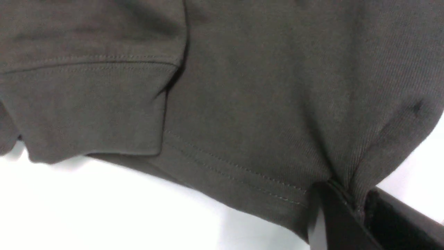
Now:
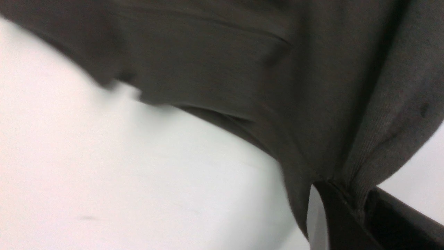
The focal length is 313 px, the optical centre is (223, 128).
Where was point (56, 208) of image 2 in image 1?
out of view
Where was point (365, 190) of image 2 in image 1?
on the gripper
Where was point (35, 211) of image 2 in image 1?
out of view
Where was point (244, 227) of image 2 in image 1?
out of view
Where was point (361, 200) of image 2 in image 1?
on the gripper
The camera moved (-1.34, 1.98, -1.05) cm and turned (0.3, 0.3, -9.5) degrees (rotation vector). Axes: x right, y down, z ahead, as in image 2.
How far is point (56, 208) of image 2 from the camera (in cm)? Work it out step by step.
Same point in image 1: out of view, so can't triangulate
Depth ~ 23.2 cm
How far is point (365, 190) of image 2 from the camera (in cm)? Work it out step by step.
Same point in image 1: it moves with the camera, so can't triangulate
Depth ~ 10.6 cm
